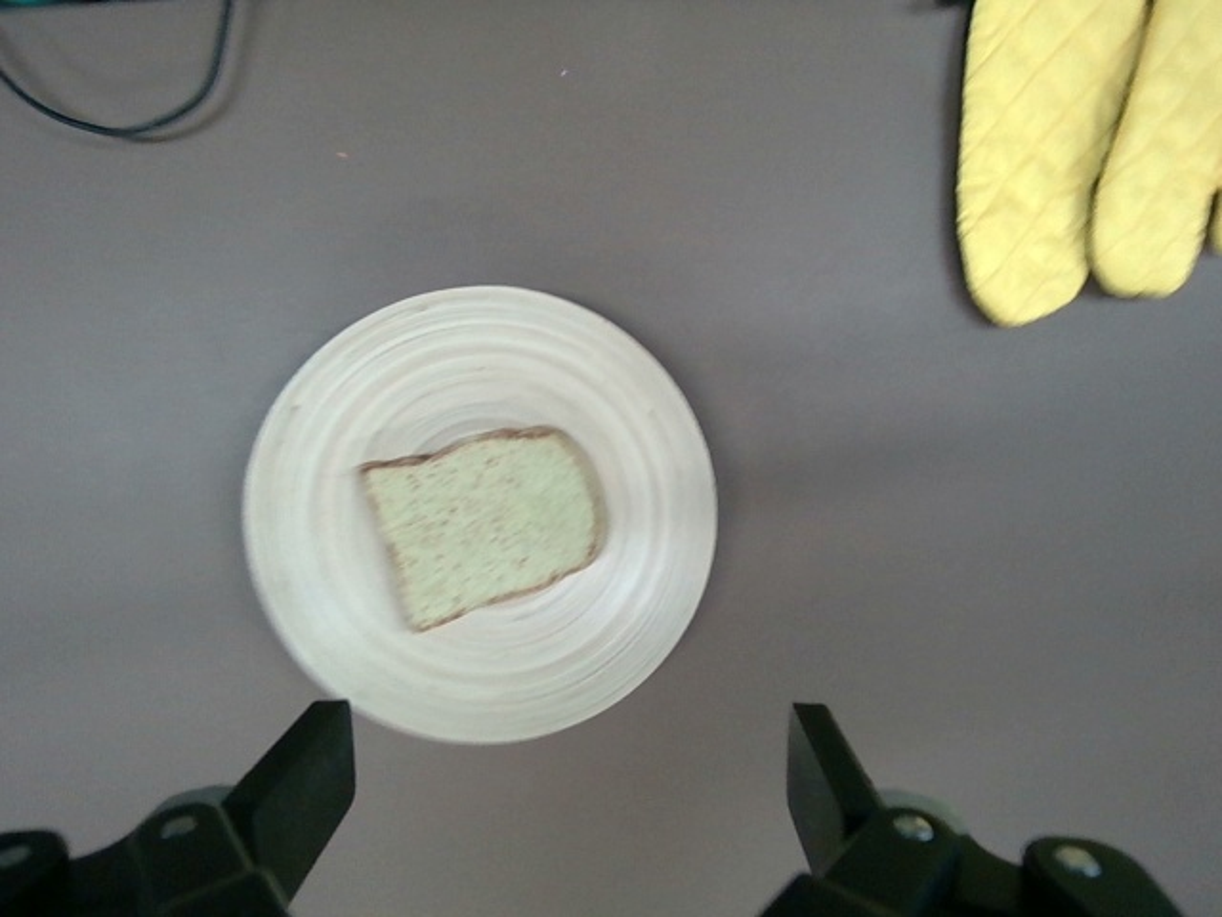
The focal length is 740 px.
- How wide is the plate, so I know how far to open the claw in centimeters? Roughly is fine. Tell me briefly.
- 30 centimetres wide.
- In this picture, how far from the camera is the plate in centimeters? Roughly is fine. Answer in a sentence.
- I'd estimate 48 centimetres.
